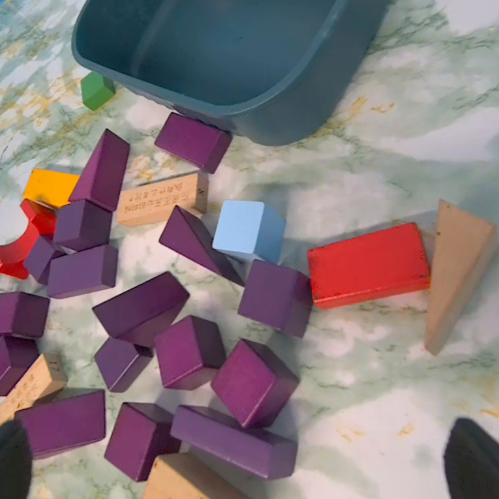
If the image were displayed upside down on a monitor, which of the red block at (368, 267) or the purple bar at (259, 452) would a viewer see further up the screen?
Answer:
the purple bar
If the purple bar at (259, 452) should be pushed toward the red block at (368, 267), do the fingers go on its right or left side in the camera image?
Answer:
left
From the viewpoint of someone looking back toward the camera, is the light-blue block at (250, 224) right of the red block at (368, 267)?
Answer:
yes
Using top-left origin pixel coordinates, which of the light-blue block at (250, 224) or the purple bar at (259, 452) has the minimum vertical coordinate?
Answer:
the light-blue block
